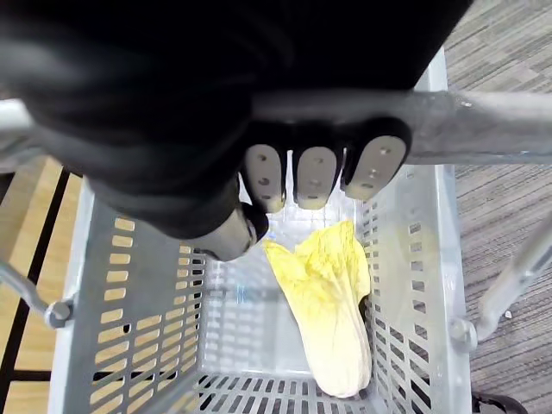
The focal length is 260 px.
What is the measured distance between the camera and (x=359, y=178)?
86 millimetres

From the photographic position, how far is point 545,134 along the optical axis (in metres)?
0.071

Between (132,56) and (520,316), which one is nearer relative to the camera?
(132,56)

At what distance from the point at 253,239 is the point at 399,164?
5.9 centimetres

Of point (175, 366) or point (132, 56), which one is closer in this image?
point (132, 56)

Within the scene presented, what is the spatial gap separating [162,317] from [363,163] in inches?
9.16

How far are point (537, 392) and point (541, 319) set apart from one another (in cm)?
3.8

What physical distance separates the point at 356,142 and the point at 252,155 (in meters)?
0.030

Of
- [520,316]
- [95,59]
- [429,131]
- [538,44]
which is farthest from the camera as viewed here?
[538,44]

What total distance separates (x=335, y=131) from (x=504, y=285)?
8.6 cm

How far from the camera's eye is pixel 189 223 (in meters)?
0.073

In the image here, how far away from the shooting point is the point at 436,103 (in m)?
0.070

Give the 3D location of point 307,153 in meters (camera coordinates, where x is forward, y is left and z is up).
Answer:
(0.075, -0.011, 0.018)

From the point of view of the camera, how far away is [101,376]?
0.180 meters

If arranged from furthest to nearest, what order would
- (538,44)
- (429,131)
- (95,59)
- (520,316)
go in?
(538,44), (520,316), (429,131), (95,59)

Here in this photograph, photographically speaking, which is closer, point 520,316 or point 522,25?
point 520,316

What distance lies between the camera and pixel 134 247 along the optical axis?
0.201 meters

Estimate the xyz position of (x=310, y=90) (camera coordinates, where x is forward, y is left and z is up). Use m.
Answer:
(0.065, -0.010, 0.032)

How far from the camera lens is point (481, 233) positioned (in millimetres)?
175

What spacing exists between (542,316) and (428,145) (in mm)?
147

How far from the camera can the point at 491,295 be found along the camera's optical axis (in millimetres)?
102

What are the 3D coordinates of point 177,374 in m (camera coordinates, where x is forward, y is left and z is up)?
(0.256, 0.090, -0.155)

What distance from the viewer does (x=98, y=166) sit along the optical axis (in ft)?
0.171
